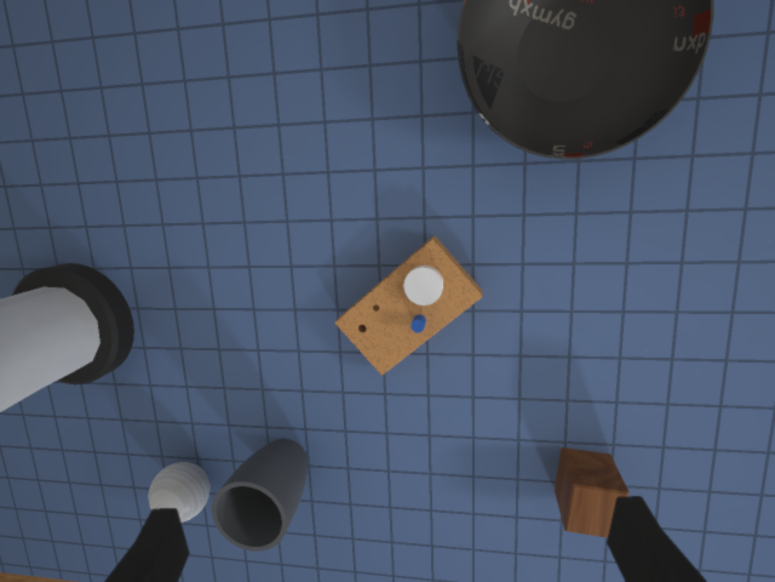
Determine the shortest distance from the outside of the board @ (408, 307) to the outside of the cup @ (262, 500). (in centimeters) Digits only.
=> 8.9
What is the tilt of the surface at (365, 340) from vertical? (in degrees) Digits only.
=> 90
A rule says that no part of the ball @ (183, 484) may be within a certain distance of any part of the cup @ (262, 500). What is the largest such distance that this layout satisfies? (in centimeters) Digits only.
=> 3.6
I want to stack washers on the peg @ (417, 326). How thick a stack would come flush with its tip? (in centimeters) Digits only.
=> 1.2
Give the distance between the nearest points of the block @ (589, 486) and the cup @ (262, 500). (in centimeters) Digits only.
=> 17.1
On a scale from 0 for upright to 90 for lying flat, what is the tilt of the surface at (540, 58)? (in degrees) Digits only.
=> 90
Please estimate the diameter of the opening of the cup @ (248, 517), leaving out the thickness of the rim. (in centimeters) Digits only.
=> 4.4
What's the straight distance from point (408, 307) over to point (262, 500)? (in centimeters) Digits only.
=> 18.0
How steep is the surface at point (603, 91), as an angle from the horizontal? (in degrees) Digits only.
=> 27
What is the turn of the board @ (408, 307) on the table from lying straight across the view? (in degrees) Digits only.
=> 42
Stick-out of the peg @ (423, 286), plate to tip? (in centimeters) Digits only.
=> 0.8
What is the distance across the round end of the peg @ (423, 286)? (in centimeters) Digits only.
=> 2.4
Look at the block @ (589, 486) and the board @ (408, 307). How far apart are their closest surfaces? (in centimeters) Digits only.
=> 11.8
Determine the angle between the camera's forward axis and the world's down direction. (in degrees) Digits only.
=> 17
